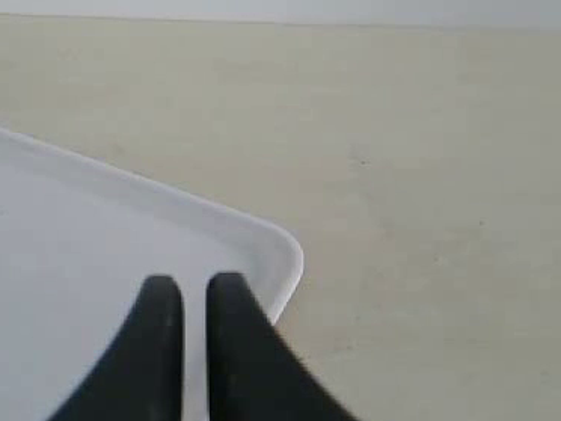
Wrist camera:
The point at (317, 110) appears at a camera distance of 0.54m.
Relative to the camera, the point at (49, 144) sits at a depth of 0.46m.
In the real scene, the point at (468, 326) and the point at (317, 110) are separated by 0.21m, point to point.
The point at (49, 144) and the point at (539, 67) sit about 0.40m from each other.
